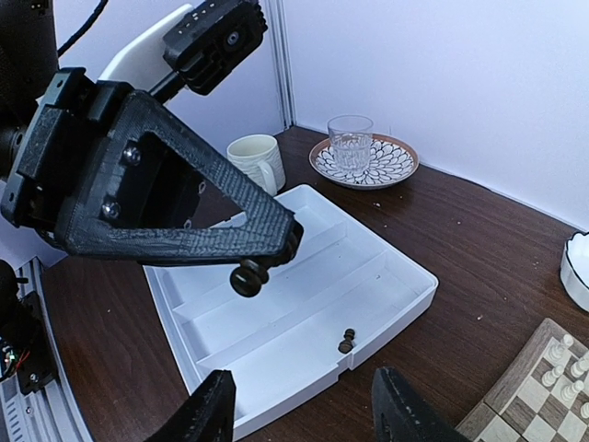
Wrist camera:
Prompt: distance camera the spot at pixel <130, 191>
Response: Approximately 0.103 m.

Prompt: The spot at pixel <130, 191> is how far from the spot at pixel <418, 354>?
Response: About 0.315 m apart.

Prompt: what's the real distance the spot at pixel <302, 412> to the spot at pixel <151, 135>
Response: Looks like 0.278 m.

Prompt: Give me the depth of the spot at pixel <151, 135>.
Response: Roughly 0.103 m from the viewpoint.

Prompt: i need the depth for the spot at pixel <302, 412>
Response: Somewhere near 0.264 m.

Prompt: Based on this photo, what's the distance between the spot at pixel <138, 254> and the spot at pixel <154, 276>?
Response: Roughly 0.310 m.

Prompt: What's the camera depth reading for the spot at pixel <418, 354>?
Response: Around 0.300 m.

